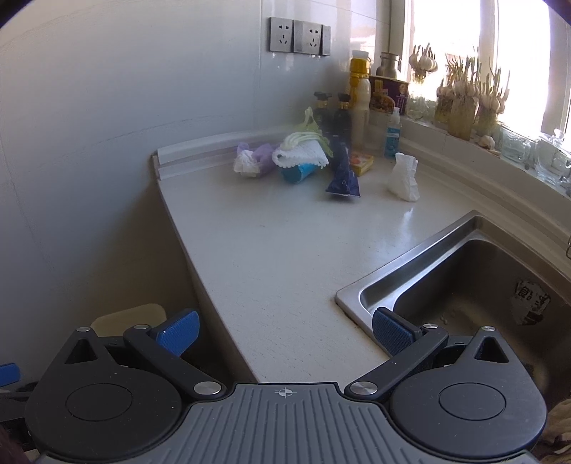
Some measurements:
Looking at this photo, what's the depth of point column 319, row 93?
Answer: 0.560 m
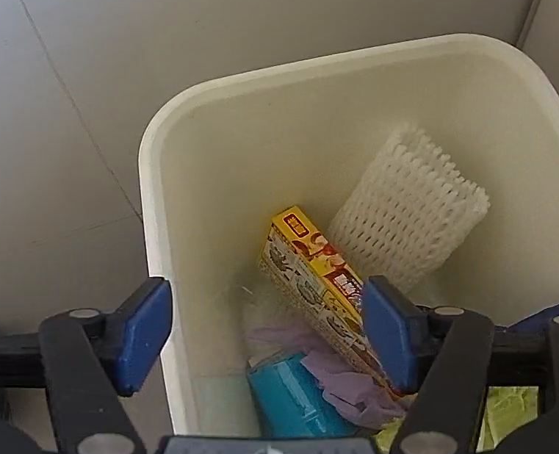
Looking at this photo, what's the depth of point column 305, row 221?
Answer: 0.372 m
